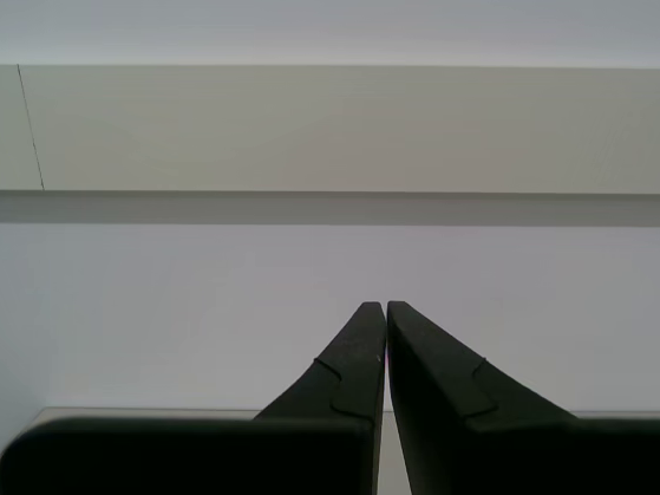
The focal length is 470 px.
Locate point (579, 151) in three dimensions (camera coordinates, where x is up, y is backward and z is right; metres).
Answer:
(0.098, -0.466, 0.254)

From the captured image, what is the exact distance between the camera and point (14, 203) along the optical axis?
51.8 centimetres

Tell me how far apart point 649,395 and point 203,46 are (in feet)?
2.266

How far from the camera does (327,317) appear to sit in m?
0.560

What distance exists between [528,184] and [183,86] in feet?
1.189

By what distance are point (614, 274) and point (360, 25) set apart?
412 mm

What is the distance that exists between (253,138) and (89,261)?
24.9 centimetres

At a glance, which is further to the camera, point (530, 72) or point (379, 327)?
point (530, 72)

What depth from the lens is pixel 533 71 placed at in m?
0.436

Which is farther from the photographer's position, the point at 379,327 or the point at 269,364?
the point at 269,364

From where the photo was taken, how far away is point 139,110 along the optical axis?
0.456 m

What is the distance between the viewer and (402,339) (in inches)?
3.34

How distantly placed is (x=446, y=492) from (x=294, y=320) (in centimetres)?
50.3

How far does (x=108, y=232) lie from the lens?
0.531 meters

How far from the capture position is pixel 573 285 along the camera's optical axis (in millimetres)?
551

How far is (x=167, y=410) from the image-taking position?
0.591 meters

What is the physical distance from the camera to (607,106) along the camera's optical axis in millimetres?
448

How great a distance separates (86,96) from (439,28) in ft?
1.136

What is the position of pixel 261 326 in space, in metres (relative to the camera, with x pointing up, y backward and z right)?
(-0.096, -0.563, -0.083)

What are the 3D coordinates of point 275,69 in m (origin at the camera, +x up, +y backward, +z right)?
(0.169, -0.439, -0.052)

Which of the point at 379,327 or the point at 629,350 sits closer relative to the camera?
the point at 379,327
